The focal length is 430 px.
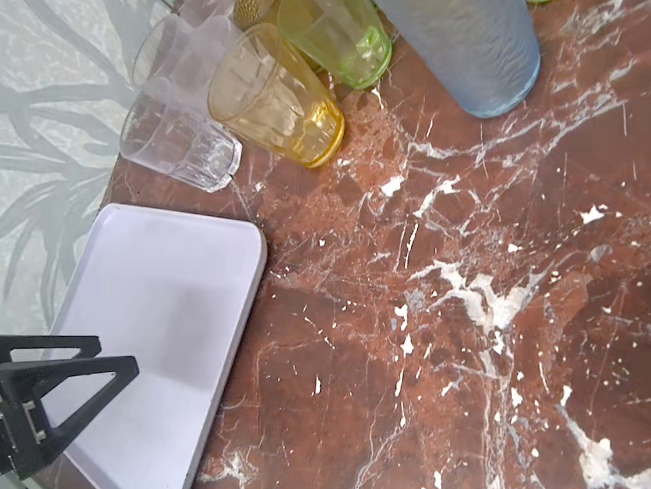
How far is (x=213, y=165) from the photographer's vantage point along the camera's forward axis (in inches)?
19.78

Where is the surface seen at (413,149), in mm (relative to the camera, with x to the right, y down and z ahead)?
(73, -71, 346)

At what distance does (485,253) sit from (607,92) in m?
0.123

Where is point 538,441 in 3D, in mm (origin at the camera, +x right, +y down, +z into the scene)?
(116, 101, 212)

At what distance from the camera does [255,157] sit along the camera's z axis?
0.499 meters

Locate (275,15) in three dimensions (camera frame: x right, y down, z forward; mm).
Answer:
(-37, -182, 398)

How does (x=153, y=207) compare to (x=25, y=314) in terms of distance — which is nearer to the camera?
(x=153, y=207)

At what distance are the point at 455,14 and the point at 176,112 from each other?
300 mm

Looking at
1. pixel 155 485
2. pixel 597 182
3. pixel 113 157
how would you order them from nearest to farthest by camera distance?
pixel 597 182 → pixel 155 485 → pixel 113 157

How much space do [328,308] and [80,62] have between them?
2.204 feet

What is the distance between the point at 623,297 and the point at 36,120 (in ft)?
2.727

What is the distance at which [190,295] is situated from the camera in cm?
48.8

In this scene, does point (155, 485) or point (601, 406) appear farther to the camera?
point (155, 485)

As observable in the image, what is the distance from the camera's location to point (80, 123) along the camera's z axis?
0.804 metres

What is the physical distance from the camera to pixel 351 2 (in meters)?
0.357

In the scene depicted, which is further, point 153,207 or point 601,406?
point 153,207

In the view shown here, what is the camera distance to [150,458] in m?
0.441

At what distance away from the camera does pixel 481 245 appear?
0.275 meters

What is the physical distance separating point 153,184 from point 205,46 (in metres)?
0.231

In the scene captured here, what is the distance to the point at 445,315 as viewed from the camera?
276mm

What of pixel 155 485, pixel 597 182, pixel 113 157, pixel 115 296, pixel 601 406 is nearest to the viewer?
pixel 601 406

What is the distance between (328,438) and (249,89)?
25.4 cm

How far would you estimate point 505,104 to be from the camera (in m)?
0.290
